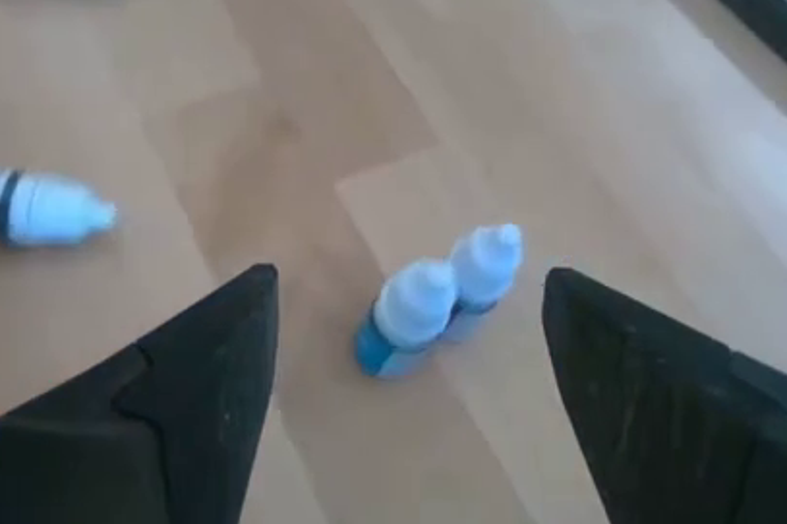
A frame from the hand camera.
Question: From the tips of the fingers, how far is it to the white-capped dropper bottle located at (488,252)?
Answer: 0.063 m.

Question: Where along the depth axis is the blue-capped bottle located at (407,318), counting from the camera?
Answer: 0.157 m.

